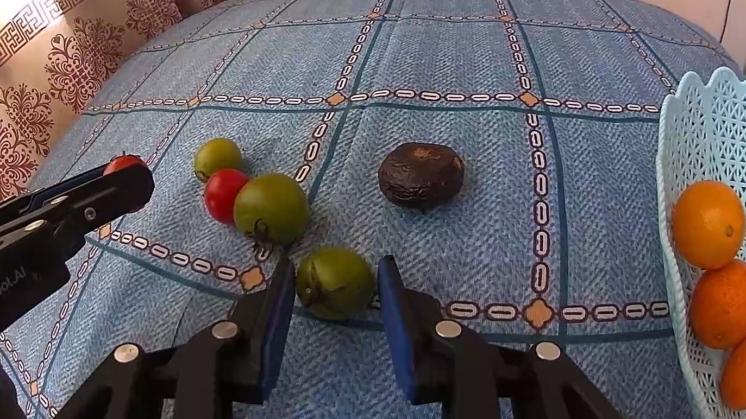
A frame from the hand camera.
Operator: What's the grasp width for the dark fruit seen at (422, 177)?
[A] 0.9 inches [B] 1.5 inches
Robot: B
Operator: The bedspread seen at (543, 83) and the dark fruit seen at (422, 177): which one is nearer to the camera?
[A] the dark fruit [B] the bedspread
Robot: A
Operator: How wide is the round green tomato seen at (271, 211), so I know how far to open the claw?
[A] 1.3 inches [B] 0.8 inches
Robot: A
